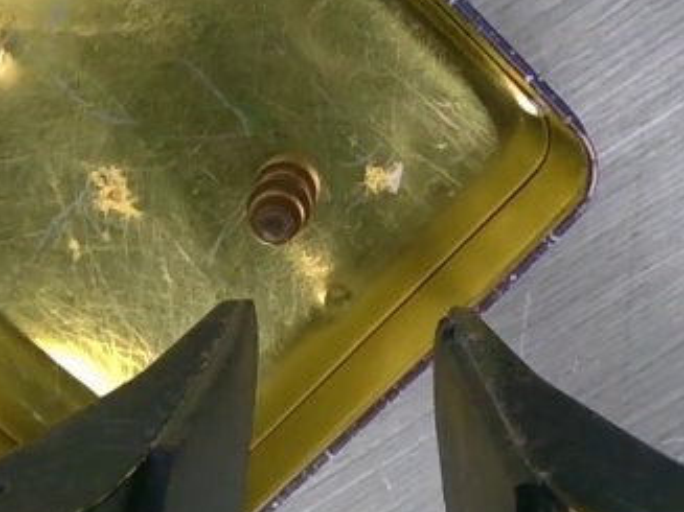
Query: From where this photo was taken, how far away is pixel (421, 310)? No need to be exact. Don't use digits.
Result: Two hundred thirty-six millimetres.
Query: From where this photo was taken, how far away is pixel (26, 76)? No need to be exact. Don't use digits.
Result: Two hundred thirty-four millimetres.
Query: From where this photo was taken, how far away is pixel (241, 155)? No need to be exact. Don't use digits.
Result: Two hundred thirty-nine millimetres.
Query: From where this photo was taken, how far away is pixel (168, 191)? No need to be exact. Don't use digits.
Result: Two hundred forty-one millimetres.
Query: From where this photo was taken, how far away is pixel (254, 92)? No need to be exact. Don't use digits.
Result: Two hundred thirty-four millimetres.
